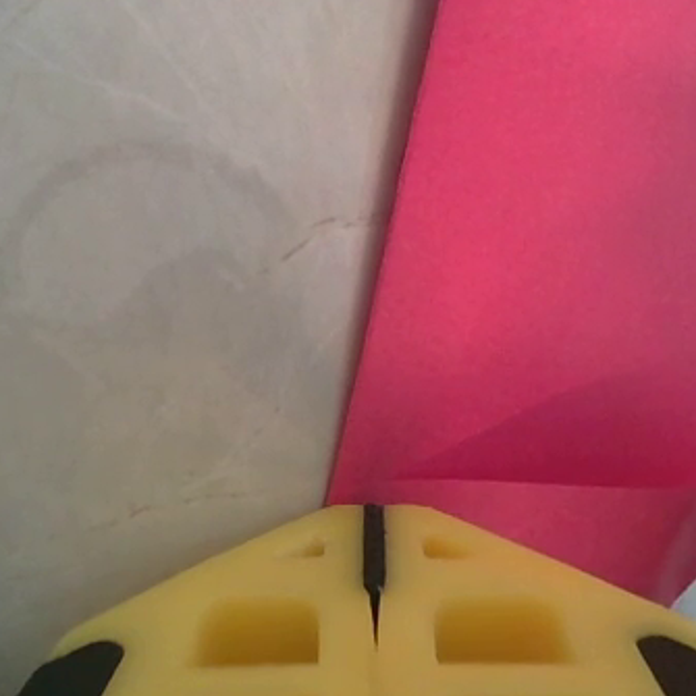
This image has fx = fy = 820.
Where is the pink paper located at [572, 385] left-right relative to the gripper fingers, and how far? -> Right 29 millimeters.
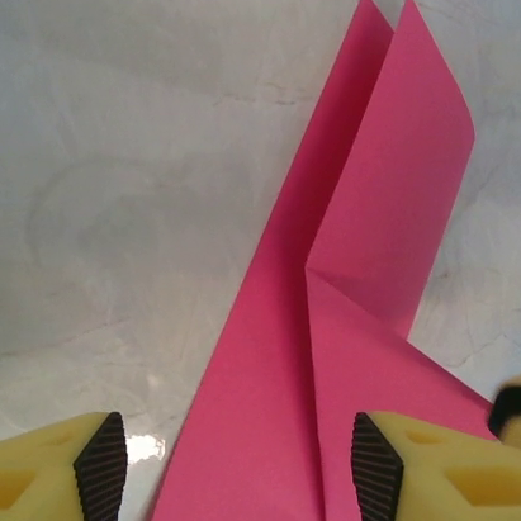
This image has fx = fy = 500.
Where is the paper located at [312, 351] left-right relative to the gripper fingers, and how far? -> Right 26 millimeters.
